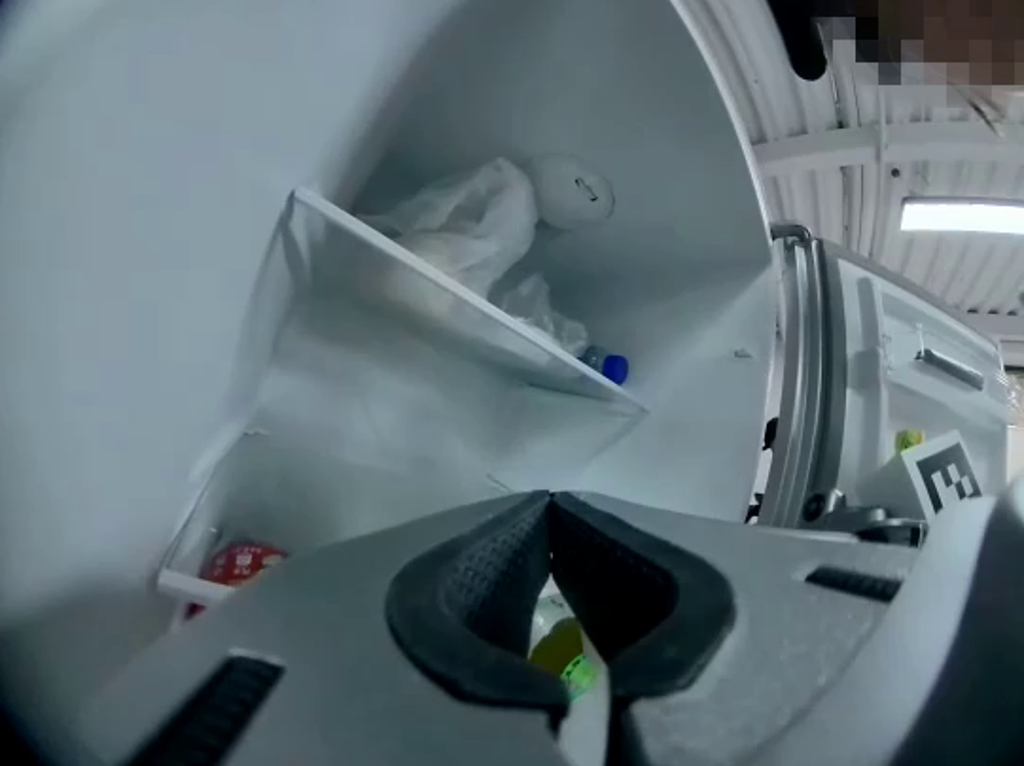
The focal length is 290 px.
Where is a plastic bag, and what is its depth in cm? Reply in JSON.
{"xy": [529, 301], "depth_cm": 33.2}
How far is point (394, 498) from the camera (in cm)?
40.0
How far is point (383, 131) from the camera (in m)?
0.20
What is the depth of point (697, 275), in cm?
38.5
